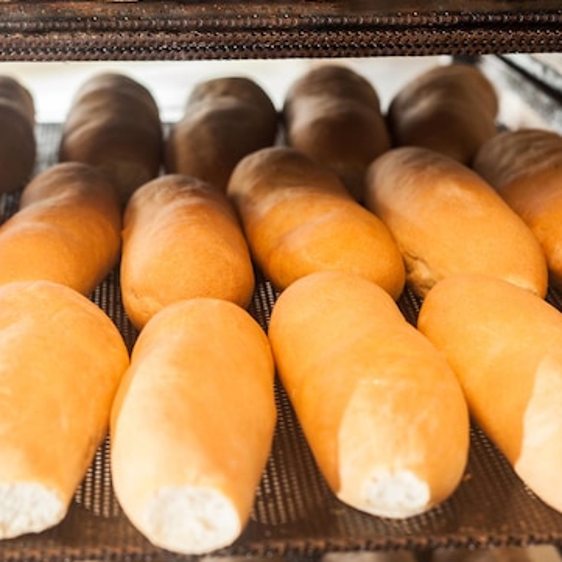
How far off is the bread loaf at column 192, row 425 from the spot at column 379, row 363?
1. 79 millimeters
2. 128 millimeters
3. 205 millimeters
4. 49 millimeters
2
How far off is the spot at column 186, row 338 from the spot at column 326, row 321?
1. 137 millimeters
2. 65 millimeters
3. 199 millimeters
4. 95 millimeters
4
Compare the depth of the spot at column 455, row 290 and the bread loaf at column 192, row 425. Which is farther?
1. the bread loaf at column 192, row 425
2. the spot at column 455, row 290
2
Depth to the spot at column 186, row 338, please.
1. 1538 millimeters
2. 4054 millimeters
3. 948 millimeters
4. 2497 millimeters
3
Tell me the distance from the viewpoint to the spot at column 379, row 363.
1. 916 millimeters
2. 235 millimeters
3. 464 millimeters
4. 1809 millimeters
1
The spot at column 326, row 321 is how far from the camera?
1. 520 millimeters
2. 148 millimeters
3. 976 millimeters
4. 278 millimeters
3
